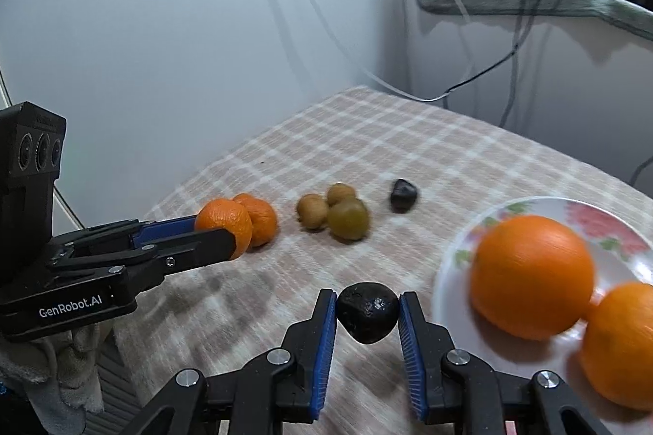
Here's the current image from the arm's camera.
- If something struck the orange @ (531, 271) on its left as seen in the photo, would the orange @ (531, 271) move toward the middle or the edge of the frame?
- the edge
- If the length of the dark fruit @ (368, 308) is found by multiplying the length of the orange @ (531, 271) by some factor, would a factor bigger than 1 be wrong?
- yes
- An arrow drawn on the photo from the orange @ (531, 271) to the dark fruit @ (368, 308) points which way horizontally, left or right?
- left
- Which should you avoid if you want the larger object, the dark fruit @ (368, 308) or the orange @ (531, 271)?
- the dark fruit
